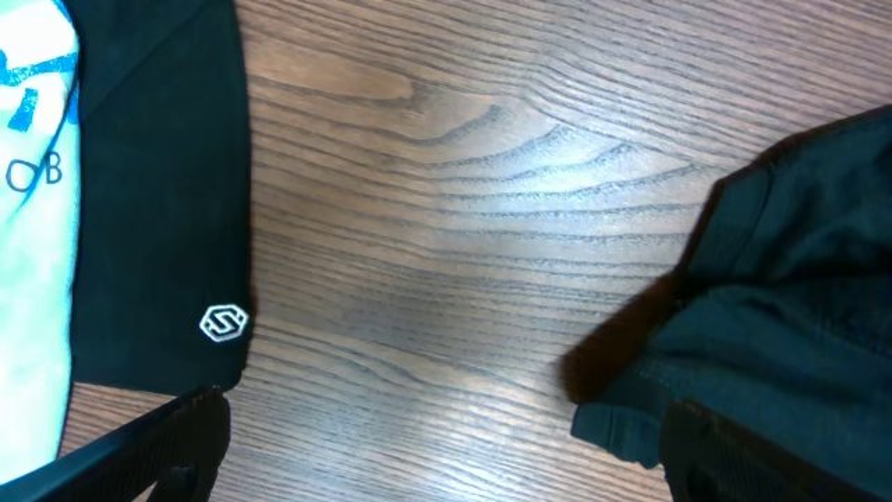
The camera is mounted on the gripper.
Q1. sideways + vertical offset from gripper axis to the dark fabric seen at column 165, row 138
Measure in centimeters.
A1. Left by 12.5 centimeters, then up by 3.0 centimeters.

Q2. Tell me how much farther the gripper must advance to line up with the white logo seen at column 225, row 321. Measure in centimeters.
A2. About 9.7 centimeters.

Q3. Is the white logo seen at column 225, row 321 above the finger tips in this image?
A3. Yes.

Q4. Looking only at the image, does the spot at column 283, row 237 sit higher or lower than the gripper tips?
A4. Higher.

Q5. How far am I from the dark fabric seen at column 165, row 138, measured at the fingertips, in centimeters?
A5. About 18.2 centimeters.

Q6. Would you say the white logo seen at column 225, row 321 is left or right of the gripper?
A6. left

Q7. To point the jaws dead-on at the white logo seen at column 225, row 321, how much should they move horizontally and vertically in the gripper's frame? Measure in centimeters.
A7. Left by 10.0 centimeters, then down by 4.4 centimeters.

